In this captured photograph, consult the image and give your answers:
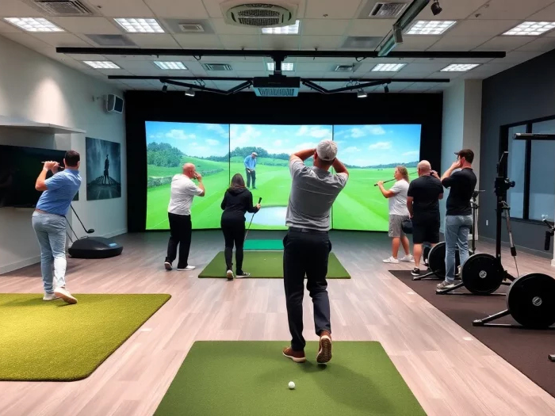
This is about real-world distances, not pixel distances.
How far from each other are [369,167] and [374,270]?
6.20 meters

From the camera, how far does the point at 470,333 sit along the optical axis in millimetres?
4133

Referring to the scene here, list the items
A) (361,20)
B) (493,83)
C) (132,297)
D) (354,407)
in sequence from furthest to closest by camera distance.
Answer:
(493,83)
(361,20)
(132,297)
(354,407)

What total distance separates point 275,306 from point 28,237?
4826 millimetres

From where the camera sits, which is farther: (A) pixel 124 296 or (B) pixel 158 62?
(B) pixel 158 62

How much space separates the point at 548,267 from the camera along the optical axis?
730cm

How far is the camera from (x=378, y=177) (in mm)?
12833

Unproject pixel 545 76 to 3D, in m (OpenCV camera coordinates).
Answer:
(4.81, -2.37, 8.24)

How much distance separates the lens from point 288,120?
40.8 feet

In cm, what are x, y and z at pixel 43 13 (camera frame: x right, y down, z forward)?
(-315, -261, 611)

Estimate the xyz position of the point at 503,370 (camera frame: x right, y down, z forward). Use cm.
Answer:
(164, 118, 332)

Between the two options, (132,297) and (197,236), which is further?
(197,236)

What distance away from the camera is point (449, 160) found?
454 inches

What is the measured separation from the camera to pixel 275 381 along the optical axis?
3.04m

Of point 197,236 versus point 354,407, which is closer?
point 354,407

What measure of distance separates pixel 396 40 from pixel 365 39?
5.29 ft

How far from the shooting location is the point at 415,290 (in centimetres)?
576

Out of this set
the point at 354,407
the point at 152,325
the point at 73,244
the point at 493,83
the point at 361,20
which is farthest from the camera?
the point at 493,83

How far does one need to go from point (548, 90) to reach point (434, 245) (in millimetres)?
4122

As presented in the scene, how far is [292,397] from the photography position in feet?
9.26

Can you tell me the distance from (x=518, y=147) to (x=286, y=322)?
7.86 metres

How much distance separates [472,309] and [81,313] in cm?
409

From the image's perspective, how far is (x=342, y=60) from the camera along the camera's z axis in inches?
343
